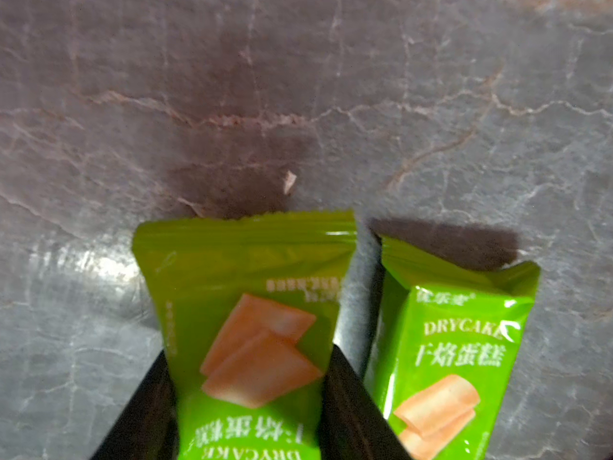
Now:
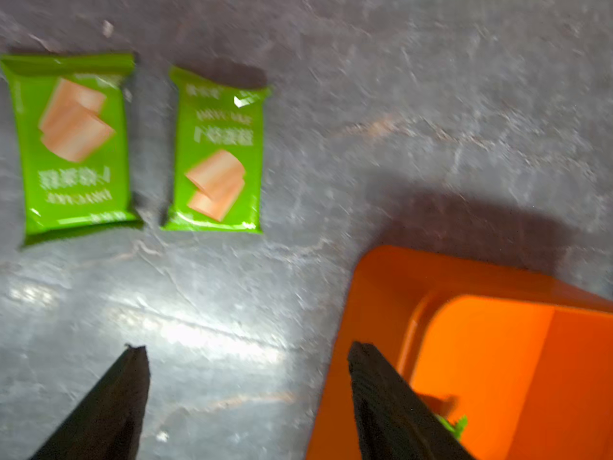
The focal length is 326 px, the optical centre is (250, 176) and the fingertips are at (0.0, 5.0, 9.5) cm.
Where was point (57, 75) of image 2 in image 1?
[238, 287]
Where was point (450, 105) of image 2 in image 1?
out of view
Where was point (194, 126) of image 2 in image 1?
[418, 345]
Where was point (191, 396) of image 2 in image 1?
out of view
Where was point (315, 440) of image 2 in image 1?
out of view
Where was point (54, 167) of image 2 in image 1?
[220, 416]
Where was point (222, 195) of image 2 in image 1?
[439, 433]
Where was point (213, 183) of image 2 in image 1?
[430, 418]
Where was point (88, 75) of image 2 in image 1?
[287, 283]
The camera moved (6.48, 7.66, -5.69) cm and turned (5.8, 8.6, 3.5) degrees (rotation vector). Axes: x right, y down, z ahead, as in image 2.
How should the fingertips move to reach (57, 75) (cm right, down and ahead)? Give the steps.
Match in image 1: (238, 287)
Lens distortion: small
With the camera's turn undone = (238, 287) rotated by (-5.8, -8.6, -3.5) degrees = (195, 330)
Shift in y = 330 - 75 = 255 px
Pixels from centre = 330 - 176 = 154 px
Depth = (focal length * move down - pixels from centre * move ahead) / shift = (326 * 7.66 - 154 * (-5.69)) / 255 = (2497.16 - (-876.26)) / 255 = 3373.42 / 255 = 13.2 cm
Right of the camera ≈ -7.8 cm
Down from the camera ≈ -3.9 cm
From the fingertips = (right, down, depth) - fingertips = (-7.8, -3.9, 13.2) - (0.0, 5.0, 9.5) = (-7.8, -8.9, 3.7) cm
Between the fingers? no
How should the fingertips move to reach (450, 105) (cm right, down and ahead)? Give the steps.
Match in image 1: out of view, so can't triangulate
Depth ≈ 20.7 cm
Right of the camera ≈ 12.8 cm
Down from the camera ≈ -4.3 cm
From the fingertips = (right, down, depth) - fingertips = (12.8, -4.3, 20.7) - (0.0, 5.0, 9.5) = (12.8, -9.3, 11.2) cm
Between the fingers? no
